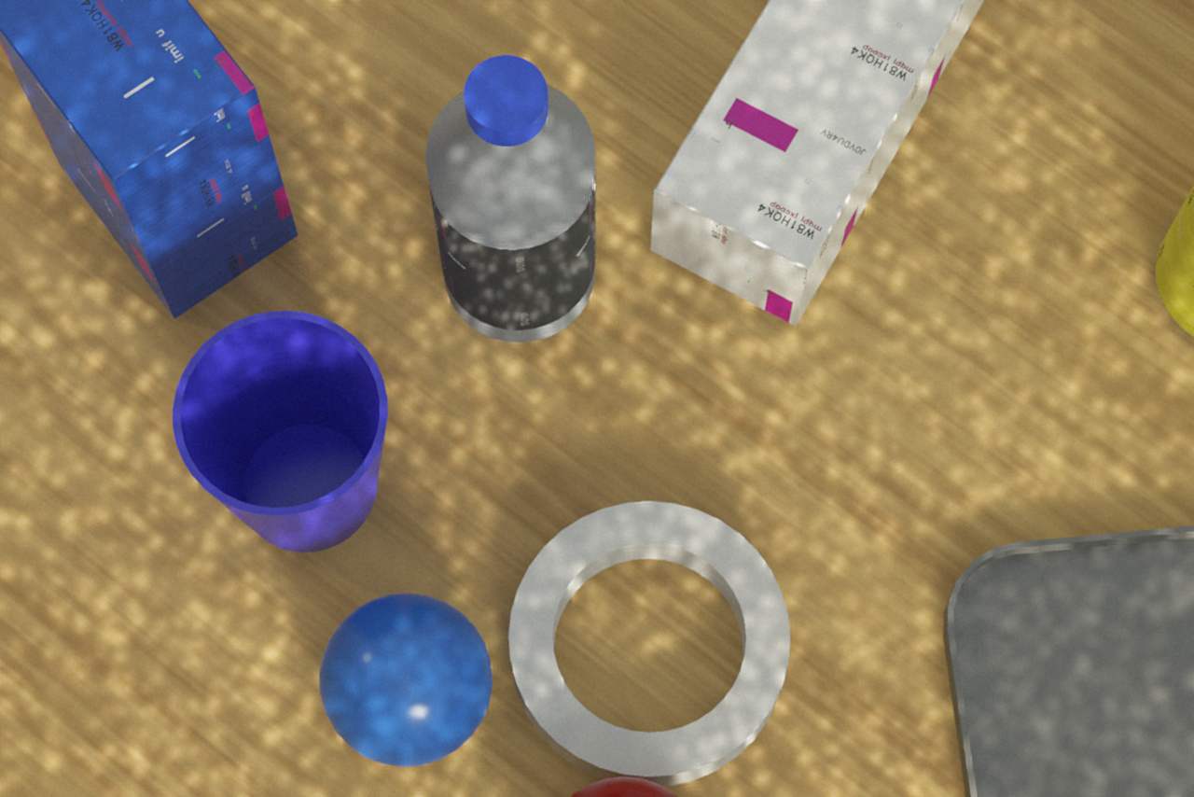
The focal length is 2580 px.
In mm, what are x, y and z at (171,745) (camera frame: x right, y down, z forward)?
(-169, 137, 1023)

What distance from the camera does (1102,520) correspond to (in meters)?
1.052

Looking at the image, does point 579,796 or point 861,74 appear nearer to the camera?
point 579,796

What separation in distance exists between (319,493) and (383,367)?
61 millimetres

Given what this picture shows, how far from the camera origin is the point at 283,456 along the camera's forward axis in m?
1.056

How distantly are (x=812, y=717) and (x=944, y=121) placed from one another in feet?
0.875

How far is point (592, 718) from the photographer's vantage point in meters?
1.002

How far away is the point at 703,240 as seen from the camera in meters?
1.047

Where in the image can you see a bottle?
(514, 202)

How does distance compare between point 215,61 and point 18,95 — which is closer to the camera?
point 215,61

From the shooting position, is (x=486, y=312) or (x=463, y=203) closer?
(x=463, y=203)

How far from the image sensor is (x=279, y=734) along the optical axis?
3.359ft

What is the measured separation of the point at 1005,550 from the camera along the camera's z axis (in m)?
1.034

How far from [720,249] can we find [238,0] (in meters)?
0.249

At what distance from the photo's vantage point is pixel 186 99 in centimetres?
95.1

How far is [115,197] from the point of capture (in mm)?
972

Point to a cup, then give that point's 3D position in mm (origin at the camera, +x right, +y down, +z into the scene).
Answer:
(284, 426), at (-128, 12, 1059)

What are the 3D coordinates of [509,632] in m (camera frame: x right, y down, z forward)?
(-0.034, 0.092, 1.013)

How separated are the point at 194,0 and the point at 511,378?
22.4cm
